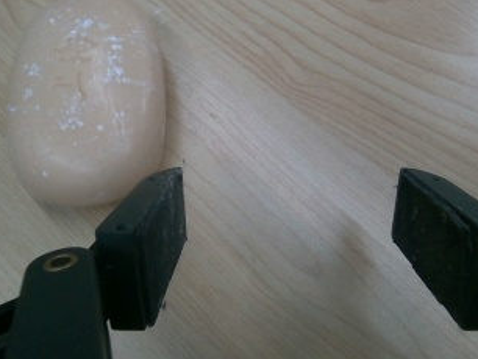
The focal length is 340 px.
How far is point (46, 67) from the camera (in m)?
0.121
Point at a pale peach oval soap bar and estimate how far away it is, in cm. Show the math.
Pixel: (85, 106)
Edge pixels: (10, 101), (164, 101)
Size in pixels = 164 − 10 = 154 px
True size ≈ 5.3 cm
Distance = focal length × true size ÷ size in pixels = 340 × 5.3 ÷ 154 = 11.7 cm
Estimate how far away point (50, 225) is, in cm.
12.9
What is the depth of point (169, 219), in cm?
8.6
